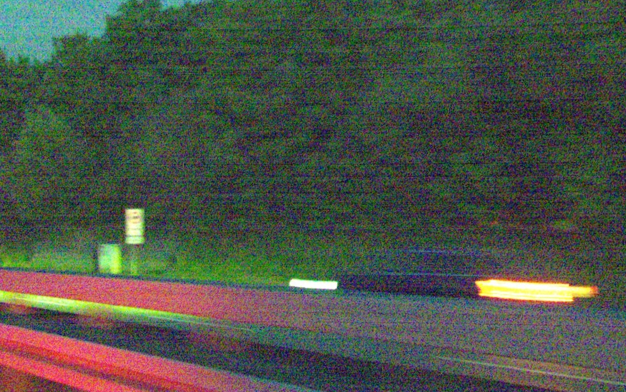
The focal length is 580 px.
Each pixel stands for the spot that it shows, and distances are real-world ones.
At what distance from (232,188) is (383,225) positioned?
7.48 m

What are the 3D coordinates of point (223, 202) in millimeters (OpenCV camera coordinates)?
(-4386, 305, 28147)

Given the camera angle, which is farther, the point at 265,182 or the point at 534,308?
the point at 265,182

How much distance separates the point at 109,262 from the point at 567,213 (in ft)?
70.1

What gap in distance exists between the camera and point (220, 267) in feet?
80.9

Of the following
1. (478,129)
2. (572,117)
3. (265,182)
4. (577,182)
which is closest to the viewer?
(577,182)

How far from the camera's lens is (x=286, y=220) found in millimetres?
25010

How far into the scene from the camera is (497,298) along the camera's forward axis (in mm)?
8992

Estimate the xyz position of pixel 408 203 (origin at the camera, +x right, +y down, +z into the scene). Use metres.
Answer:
(3.51, 0.28, 22.20)

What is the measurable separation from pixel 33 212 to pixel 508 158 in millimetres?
29597

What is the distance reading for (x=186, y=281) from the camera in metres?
24.8

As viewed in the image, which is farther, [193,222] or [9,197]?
[9,197]

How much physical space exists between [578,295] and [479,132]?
510 inches

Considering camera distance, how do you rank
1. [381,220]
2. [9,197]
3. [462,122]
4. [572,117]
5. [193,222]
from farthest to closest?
[9,197], [193,222], [381,220], [462,122], [572,117]

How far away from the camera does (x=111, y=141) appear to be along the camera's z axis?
4194 centimetres

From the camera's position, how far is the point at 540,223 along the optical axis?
2038 cm

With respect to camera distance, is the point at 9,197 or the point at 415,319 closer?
the point at 415,319

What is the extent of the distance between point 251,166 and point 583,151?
1285 centimetres

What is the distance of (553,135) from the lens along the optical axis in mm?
18900

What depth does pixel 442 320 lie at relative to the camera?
928cm

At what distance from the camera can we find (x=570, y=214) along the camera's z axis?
18205mm

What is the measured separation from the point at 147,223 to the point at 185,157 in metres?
7.47

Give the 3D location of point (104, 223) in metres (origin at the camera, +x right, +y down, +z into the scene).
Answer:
(-12.74, 1.63, 34.68)
